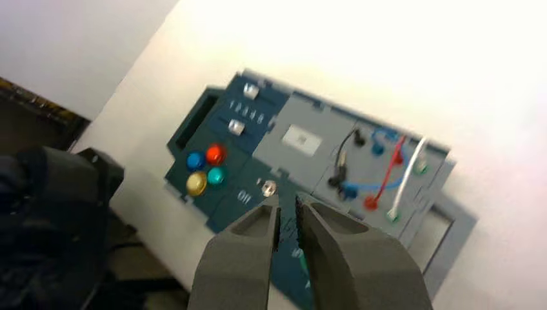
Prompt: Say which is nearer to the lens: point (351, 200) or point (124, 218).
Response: Point (351, 200).

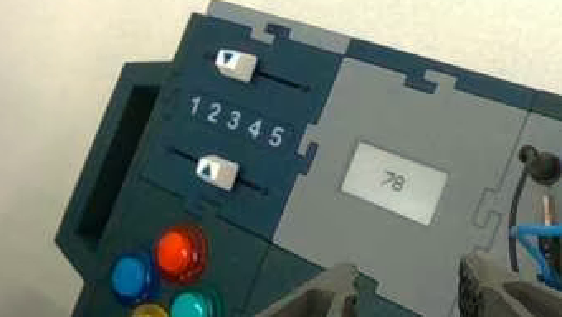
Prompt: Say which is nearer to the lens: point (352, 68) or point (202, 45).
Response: Point (352, 68).

